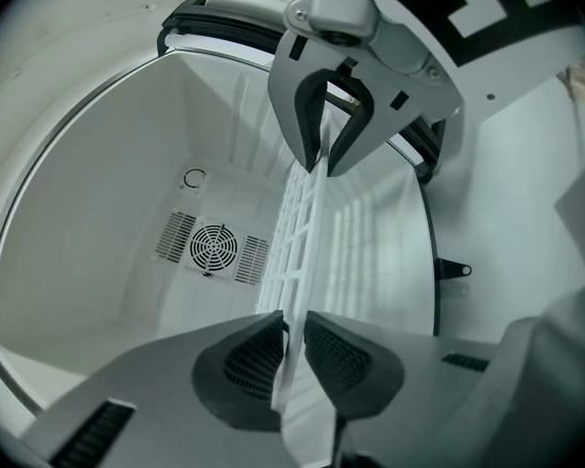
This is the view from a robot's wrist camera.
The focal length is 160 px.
Question: The point at 164,292 or the point at 305,303, farther from camera?
Answer: the point at 164,292

Question: What distance is the point at 295,178 from the camera at? No need to be exact.
Answer: 20 cm

Question: What's the difference between how far the point at 415,156 is and how far the point at 151,176 is from the camera? No need to be exact.
Answer: 3 cm

Question: What's the distance to the point at 410,251 from the camera position? No need to be exact.
Answer: 20 cm

Question: Compute the norm of the vector from the point at 164,292 to the point at 415,156. No need to be exact.
Answer: 49 cm

Question: The point at 295,178 from the point at 161,134, distance? No need to be exact.
Answer: 22 cm

Question: Is it more than 40 cm from the camera to the point at 161,134? (Y/N)
Answer: N

